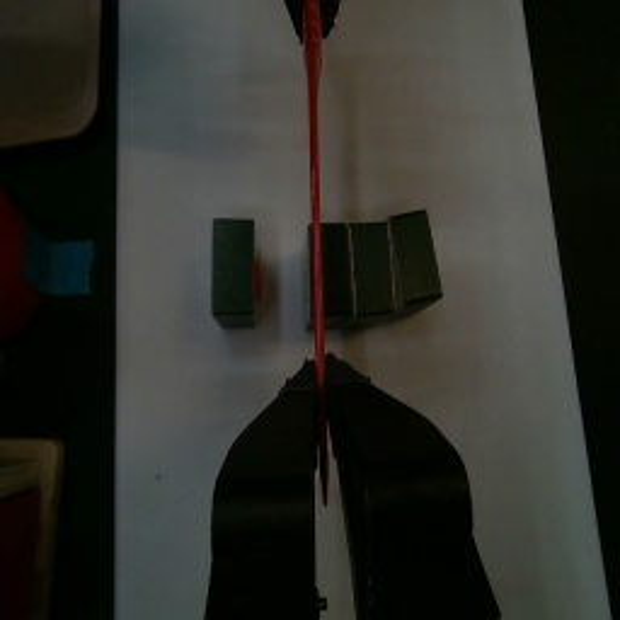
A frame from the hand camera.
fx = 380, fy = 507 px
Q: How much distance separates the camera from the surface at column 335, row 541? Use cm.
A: 19.7 cm
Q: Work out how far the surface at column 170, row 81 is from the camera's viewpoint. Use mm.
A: 240 mm
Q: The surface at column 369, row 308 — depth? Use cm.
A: 18.4 cm
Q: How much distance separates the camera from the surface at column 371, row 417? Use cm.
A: 9.1 cm
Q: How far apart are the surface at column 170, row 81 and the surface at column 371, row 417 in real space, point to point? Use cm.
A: 22.4 cm
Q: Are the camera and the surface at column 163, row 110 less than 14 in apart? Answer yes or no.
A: yes
